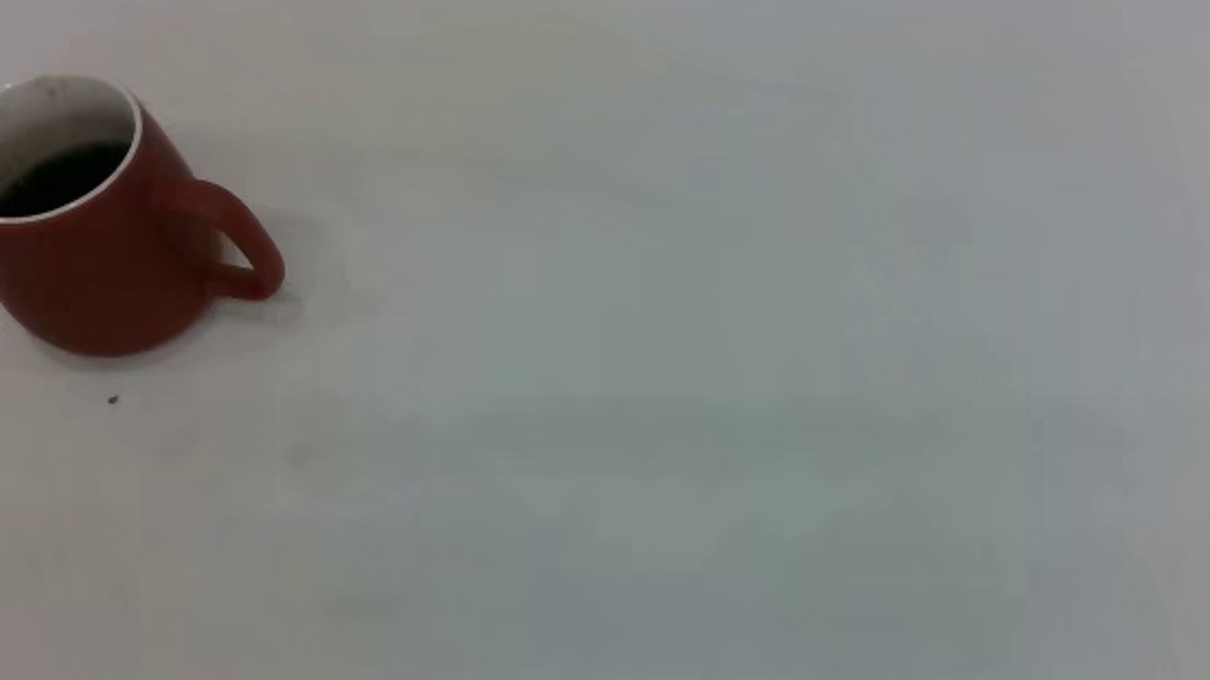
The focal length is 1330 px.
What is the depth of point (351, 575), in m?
0.527
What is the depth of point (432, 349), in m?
0.581
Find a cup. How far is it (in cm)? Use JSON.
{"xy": [88, 273], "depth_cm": 53.4}
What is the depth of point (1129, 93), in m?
0.659
